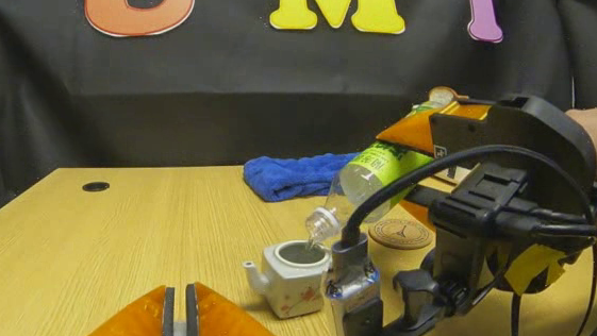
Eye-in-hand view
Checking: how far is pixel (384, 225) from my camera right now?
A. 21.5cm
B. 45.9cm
B
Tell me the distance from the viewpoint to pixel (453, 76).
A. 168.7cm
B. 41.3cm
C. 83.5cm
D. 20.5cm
C
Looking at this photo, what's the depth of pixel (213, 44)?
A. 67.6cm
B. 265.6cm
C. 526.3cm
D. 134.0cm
A
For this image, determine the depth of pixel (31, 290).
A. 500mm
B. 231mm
B
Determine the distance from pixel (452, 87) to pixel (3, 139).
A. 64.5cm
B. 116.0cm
B
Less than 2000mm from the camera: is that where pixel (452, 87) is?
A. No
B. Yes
B
